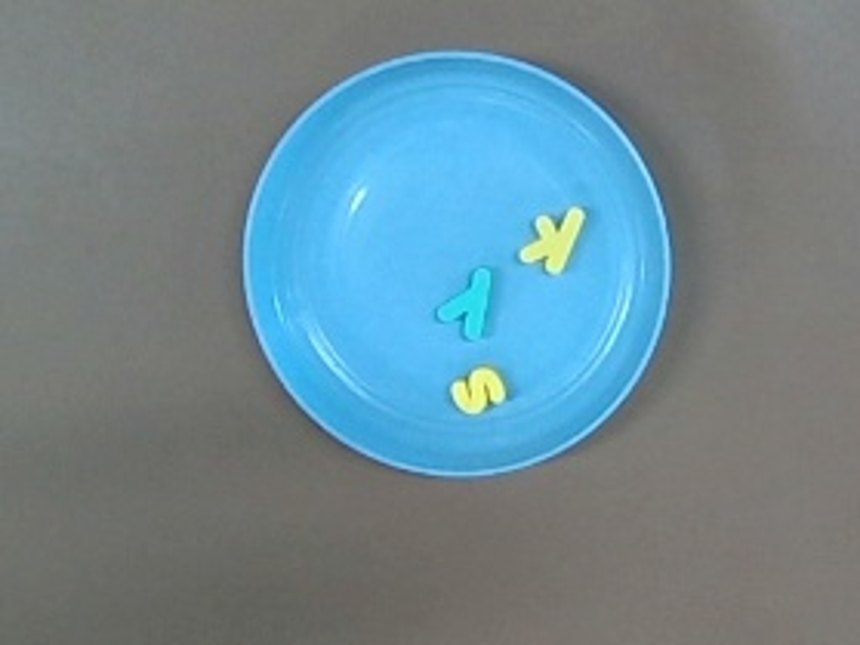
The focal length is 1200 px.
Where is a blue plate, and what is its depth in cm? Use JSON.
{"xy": [319, 220], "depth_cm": 56.8}
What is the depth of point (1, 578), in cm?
59.9
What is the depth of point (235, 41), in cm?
56.3
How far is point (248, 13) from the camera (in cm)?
56.1
